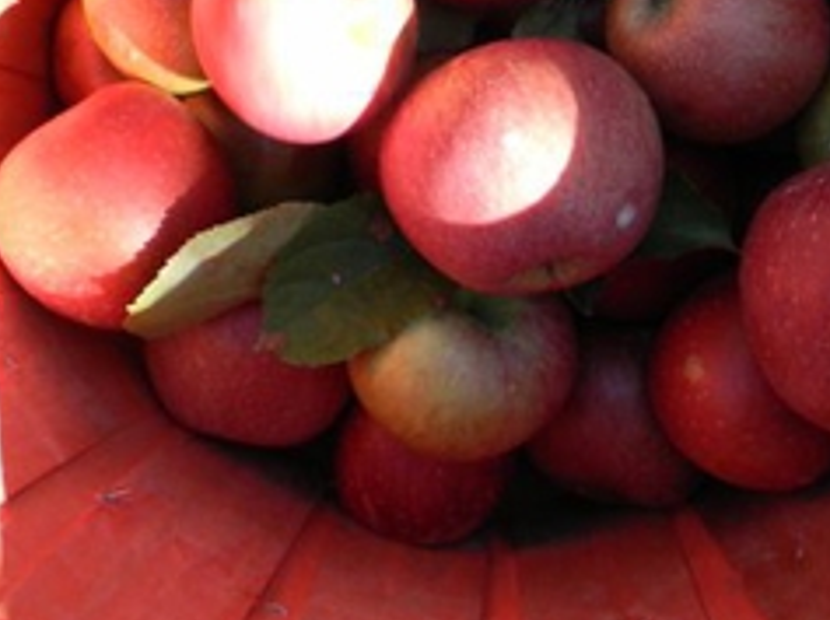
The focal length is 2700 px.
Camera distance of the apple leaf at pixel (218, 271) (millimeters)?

711 millimetres

